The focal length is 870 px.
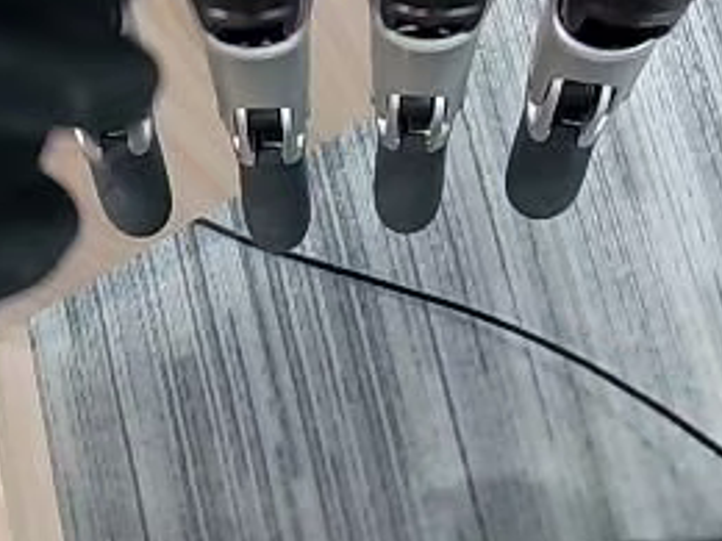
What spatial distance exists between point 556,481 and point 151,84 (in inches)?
21.74

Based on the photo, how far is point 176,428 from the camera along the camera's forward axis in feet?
2.135

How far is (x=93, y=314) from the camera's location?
0.691 metres

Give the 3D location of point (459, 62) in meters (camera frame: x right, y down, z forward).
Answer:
(0.016, -0.035, 0.159)

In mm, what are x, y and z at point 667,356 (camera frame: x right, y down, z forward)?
(195, 58, 591)

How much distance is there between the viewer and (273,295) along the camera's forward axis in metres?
0.664

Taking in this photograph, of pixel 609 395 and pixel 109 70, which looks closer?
pixel 109 70

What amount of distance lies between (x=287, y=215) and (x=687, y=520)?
1.540ft

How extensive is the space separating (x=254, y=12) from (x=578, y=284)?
520 mm

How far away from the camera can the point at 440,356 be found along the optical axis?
0.625 metres

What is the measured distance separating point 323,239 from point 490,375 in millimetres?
157

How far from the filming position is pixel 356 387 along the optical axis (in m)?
0.631

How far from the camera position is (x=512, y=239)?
631mm

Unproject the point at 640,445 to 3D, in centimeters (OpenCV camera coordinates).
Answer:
(17.9, 11.5, 58.4)

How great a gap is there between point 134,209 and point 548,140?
0.261 ft

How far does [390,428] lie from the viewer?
619 mm

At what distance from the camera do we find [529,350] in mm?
612

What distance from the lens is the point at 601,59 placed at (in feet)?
0.459

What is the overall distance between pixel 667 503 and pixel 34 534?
43.7cm

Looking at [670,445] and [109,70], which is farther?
[670,445]
